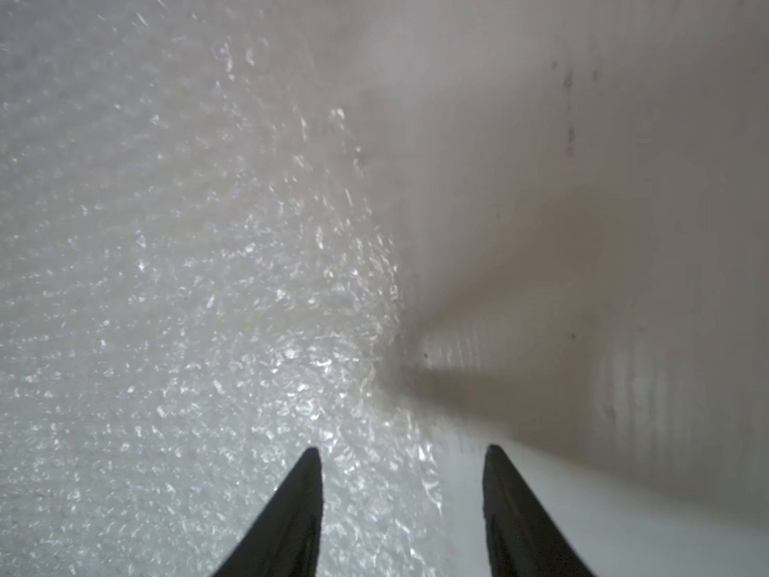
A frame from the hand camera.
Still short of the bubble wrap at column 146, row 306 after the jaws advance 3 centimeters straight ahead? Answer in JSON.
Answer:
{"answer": true}
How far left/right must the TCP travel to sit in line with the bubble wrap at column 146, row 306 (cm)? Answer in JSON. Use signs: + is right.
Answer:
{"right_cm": -10.4}
